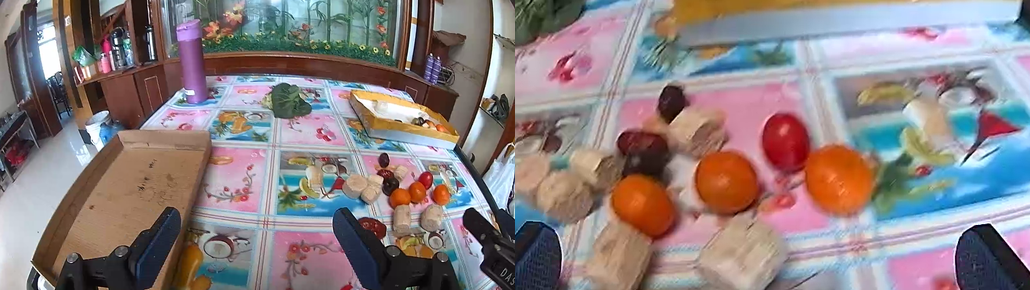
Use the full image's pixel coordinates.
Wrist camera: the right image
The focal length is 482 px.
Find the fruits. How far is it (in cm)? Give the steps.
Pixel: (726, 181)
Edge pixels: (697, 194), (756, 169)
Apparent size = √((756 - 697)² + (194 - 169)²) = 64 px
Physical size ≈ 3.2 cm
Depth = focal length × physical size / apparent size = 482 × 3.2 / 64 = 24.1 cm
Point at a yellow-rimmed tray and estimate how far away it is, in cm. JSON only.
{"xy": [843, 5], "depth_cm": 35.6}
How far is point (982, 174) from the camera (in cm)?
24.2
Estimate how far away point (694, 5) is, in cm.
35.4
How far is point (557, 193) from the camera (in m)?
0.234
